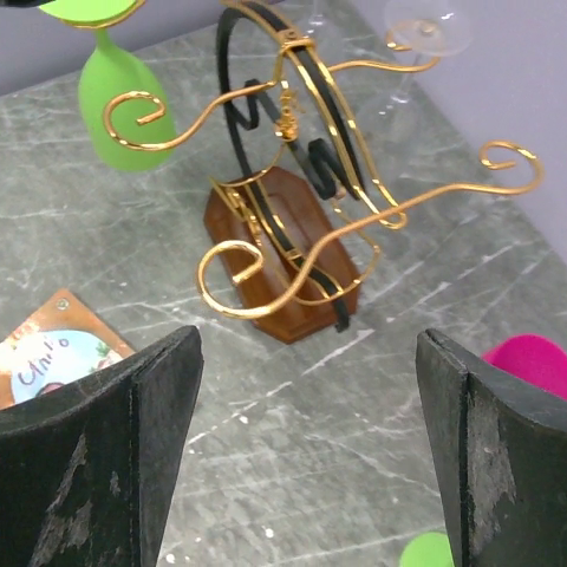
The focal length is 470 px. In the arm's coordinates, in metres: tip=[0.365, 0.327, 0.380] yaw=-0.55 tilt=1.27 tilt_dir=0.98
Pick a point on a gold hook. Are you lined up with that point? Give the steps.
Gold hook: pixel (261, 312)
Spot straight below the gripper: (284, 425)
Offset right in the image ≈ -0.020 m
Offset up in the image ≈ 0.033 m
Image right, in the arm's axes = (cos(yaw), sin(yaw)) = (cos(-0.55), sin(-0.55)) = (0.853, -0.523)
Image up, in the arm's axes = (-sin(yaw), cos(yaw)) = (0.523, 0.853)
Move = offset right × image right + offset up × image up = -0.020 × (0.853, -0.523) + 0.033 × (0.523, 0.853) = (0.000, 0.039) m
Goal = tip + move = (0.365, 0.327) + (0.000, 0.039) = (0.365, 0.366) m
Length of the move = √(0.000² + 0.039²) = 0.039 m
Lined up (within 0.02 m)? 0.039 ≥ 0.02, so no
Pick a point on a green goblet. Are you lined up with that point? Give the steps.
Green goblet: pixel (111, 71)
Spot straight below the gripper: (284, 425)
Offset right in the image ≈ -0.157 m
Offset up in the image ≈ 0.259 m
Image right, in the arm's axes = (cos(yaw), sin(yaw)) = (cos(-0.55), sin(-0.55)) = (0.853, -0.523)
Image up, in the arm's axes = (-sin(yaw), cos(yaw)) = (0.523, 0.853)
Move = offset right × image right + offset up × image up = -0.157 × (0.853, -0.523) + 0.259 × (0.523, 0.853) = (0.002, 0.303) m
Goal = tip + move = (0.365, 0.327) + (0.002, 0.303) = (0.367, 0.630) m
Length of the move = √(0.002² + 0.303²) = 0.303 m
Lined up (within 0.02 m)? 0.303 ≥ 0.02, so no
